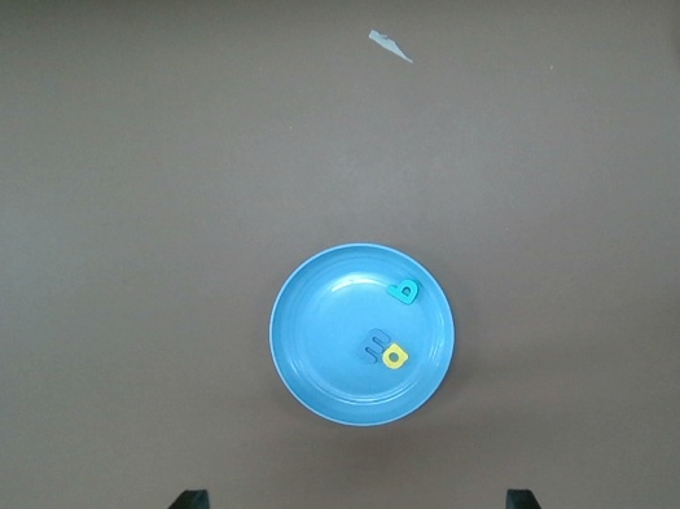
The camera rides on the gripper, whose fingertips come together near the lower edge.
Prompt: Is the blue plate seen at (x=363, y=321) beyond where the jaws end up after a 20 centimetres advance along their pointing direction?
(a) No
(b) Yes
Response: (b) Yes

